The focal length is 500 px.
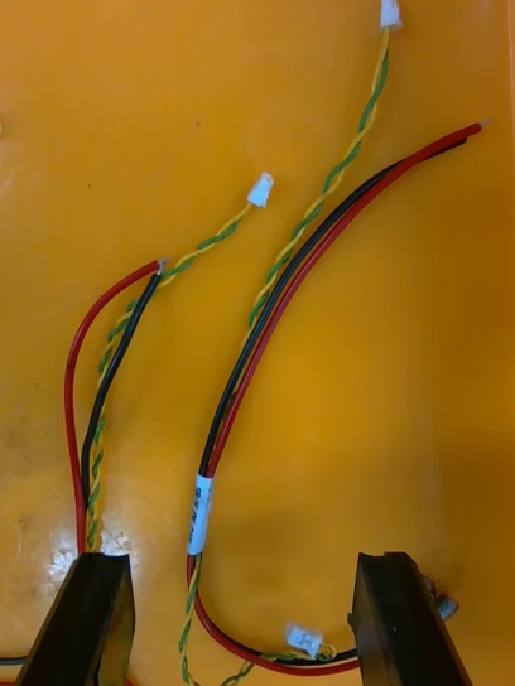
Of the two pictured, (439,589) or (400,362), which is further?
(439,589)

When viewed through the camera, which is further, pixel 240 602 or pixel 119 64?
pixel 240 602

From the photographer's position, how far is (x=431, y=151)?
103mm

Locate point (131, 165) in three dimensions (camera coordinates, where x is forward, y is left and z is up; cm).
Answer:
(10.3, 2.7, 3.8)

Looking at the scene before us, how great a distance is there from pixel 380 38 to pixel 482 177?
0.036m

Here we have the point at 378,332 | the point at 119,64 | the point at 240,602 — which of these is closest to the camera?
the point at 119,64

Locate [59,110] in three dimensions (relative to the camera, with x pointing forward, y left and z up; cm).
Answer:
(9.9, 4.1, 4.8)

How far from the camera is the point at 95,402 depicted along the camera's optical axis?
0.116 m

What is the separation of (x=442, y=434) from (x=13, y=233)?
112mm

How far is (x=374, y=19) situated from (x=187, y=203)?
52 millimetres

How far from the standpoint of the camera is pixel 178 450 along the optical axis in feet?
0.412

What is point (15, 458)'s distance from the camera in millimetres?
125

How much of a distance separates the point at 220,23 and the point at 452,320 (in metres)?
0.081

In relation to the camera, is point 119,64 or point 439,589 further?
point 439,589

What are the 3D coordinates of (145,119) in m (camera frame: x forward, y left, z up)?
(0.101, 0.023, 0.046)

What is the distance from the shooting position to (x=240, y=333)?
11.6cm

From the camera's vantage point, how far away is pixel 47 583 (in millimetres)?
138

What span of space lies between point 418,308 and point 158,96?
7.3 centimetres

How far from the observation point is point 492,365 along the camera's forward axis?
12.1cm

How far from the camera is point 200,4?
0.094 m

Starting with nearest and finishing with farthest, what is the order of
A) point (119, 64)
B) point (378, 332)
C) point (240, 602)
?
point (119, 64), point (378, 332), point (240, 602)

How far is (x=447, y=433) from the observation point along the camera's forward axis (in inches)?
4.98
